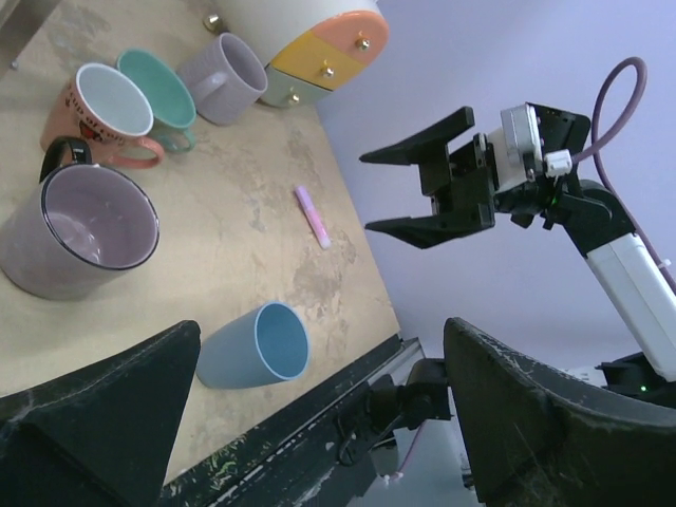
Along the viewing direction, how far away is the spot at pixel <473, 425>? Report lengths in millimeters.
around 115mm
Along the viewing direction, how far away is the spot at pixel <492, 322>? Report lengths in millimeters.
around 845mm
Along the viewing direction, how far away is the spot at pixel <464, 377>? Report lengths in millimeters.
around 123mm
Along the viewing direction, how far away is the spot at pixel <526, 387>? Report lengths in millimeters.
around 84mm
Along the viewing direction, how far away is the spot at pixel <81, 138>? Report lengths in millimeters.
around 351mm
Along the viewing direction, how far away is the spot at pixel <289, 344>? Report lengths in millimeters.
around 438mm
